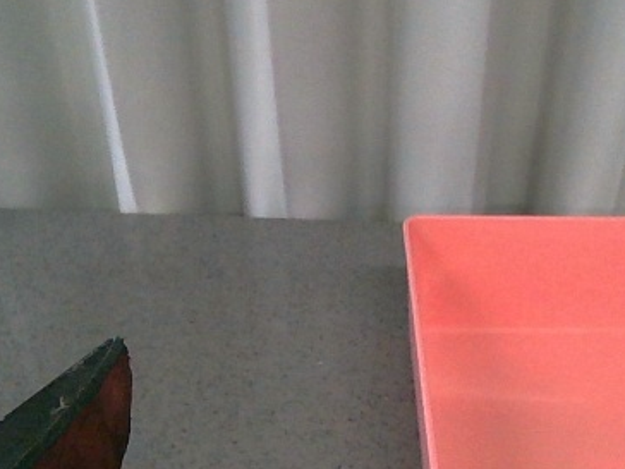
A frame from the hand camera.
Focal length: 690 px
When point [64, 311] and the bin near [606, 392] are compared by distance to the camera, the closer is the bin near [606, 392].
The range from the camera to point [622, 152] is 617 mm.
Between point [237, 466] and point [430, 9], the one that comes first in depth is point [237, 466].
From the look of it, point [342, 48] is 629 mm from the camera.
From the look of it, point [297, 179] is 689 mm from the camera.
